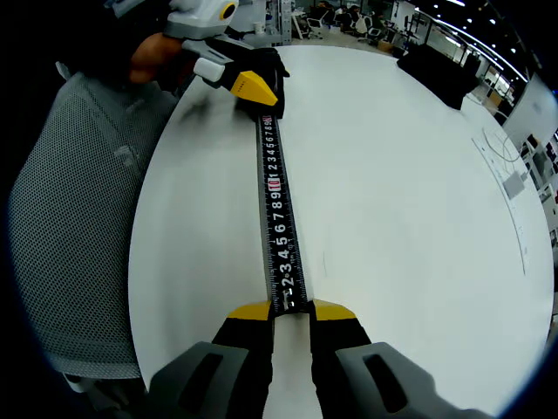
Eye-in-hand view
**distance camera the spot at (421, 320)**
Approximately 11.0cm.

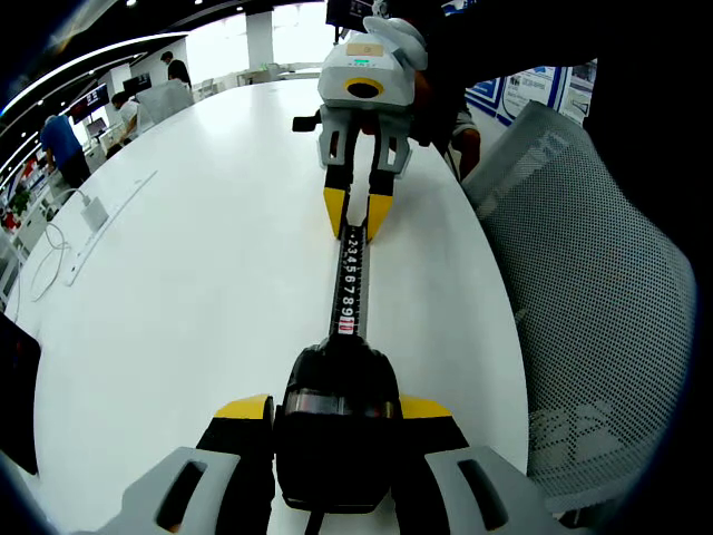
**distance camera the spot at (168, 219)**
Approximately 25.5cm.

